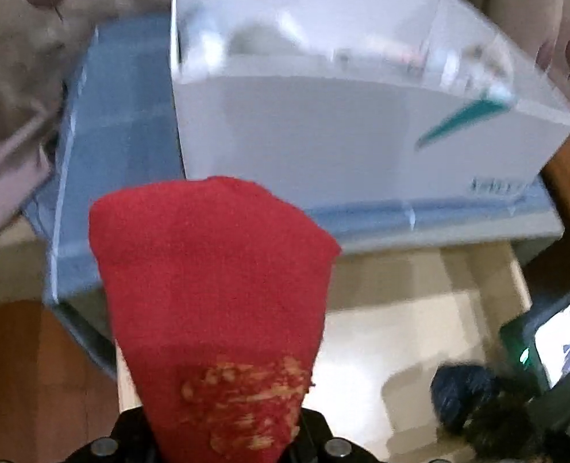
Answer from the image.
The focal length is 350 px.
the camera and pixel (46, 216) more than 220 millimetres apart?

Yes

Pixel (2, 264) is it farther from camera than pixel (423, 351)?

Yes

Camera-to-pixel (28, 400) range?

Approx. 521 millimetres

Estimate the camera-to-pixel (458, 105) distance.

Approx. 182 millimetres

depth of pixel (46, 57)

Approx. 384 millimetres

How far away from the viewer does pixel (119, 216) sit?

Approx. 74 millimetres

